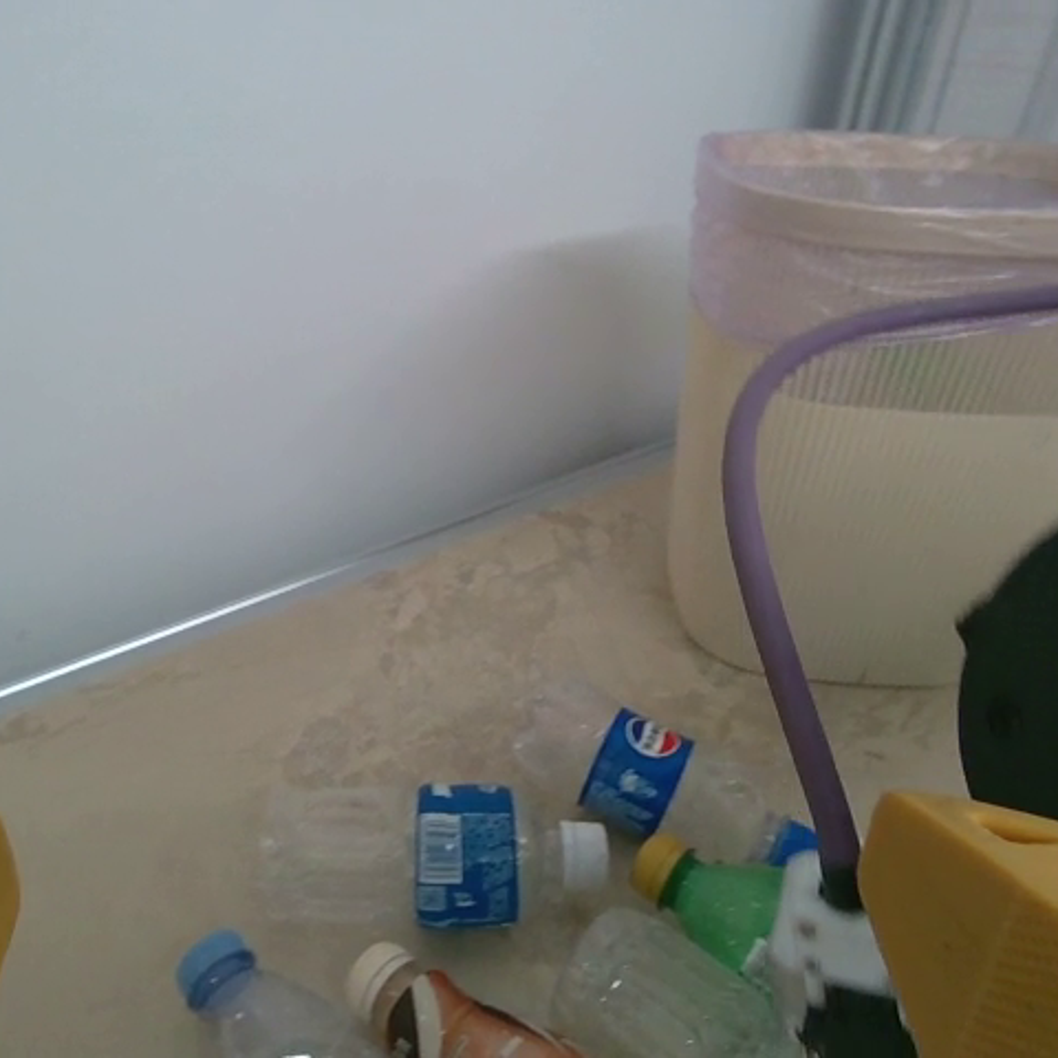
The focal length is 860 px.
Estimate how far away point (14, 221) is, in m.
0.515
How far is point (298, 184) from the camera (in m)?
0.602
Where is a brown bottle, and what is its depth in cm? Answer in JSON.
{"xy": [417, 1012], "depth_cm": 34.1}
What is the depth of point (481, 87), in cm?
64.4
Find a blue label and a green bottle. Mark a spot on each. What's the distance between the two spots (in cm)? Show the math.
Blue label: pixel (466, 825), depth ≈ 38.8 cm
Green bottle: pixel (721, 902), depth ≈ 36.9 cm
Gap in the image plane ≈ 11.3 cm
Depth gap = 38.8 - 36.9 = 1.9 cm
Distance = sqrt(gap in the image plane^2 + depth gap^2) = sqrt(11.3^2 + 1.9^2) = 11.5 cm
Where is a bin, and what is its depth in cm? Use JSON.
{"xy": [922, 452], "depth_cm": 45.4}
